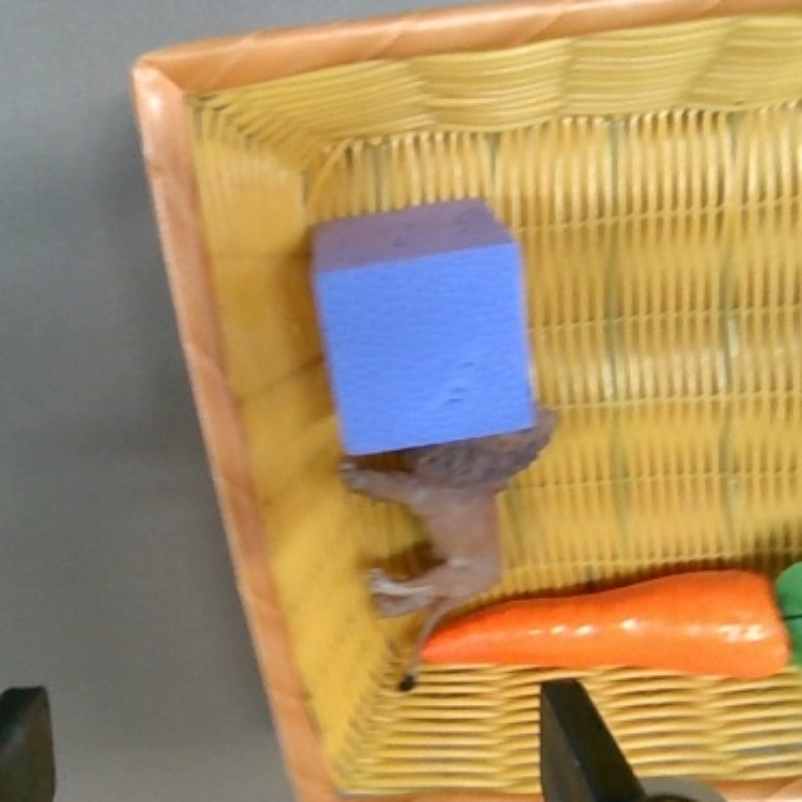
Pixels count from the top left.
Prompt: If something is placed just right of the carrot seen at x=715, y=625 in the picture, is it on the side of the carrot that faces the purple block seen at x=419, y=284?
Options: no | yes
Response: no

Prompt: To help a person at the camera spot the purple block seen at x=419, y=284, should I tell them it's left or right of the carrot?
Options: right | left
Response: left

